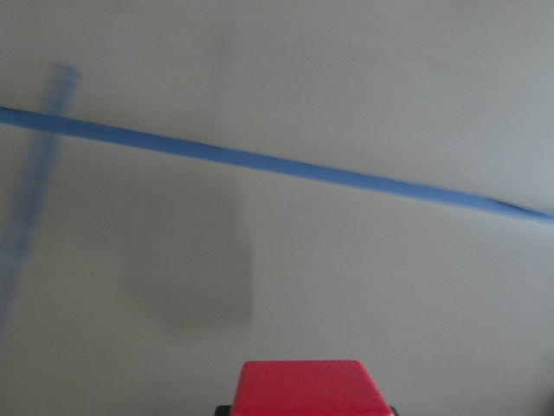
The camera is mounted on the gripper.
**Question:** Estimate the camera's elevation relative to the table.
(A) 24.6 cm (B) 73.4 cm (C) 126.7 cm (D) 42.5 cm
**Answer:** A

